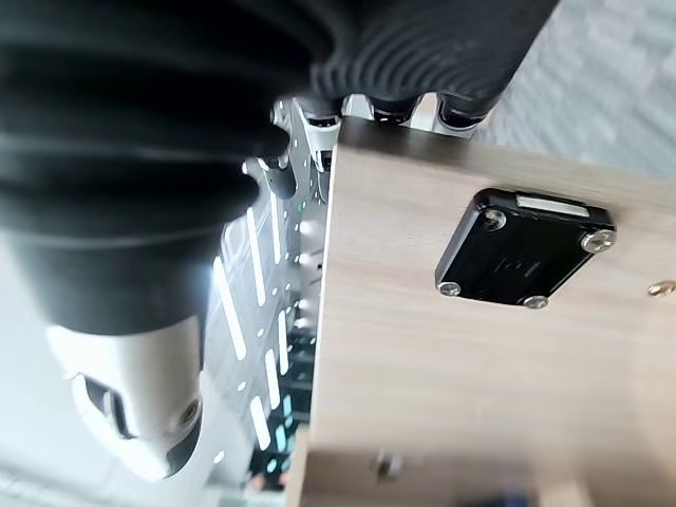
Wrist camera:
Input: Tell me if the surface at <554, 259> is nearer to the camera than 6 centimeters. Return a boolean.
Output: False
Input: camera to the surface at <483, 283> distance pls
[centimeters]
Output: I'd estimate 11.9 centimeters.
Input: The surface at <168, 131> — depth? [centimeters]
Output: Depth: 5.4 centimeters.
Input: Check whether the distance from the camera to the surface at <326, 306> exceeds 8 centimeters. Return a boolean.
Output: True
Input: How long would a straight line from the surface at <534, 295> to the surface at <168, 131> be? [centimeters]
Output: Just about 12.6 centimeters.
